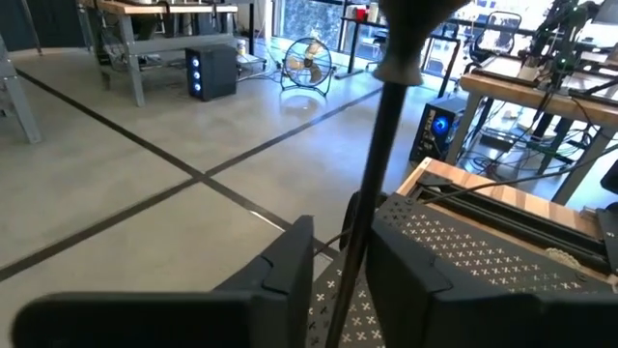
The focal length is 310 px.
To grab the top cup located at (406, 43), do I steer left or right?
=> Right
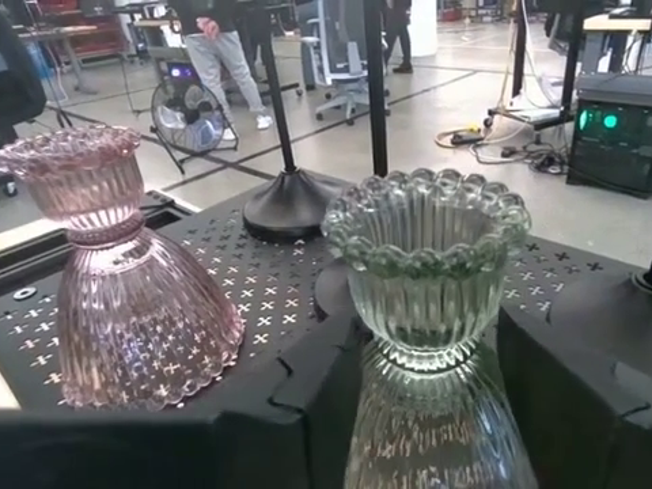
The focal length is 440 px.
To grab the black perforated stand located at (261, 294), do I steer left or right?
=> Left
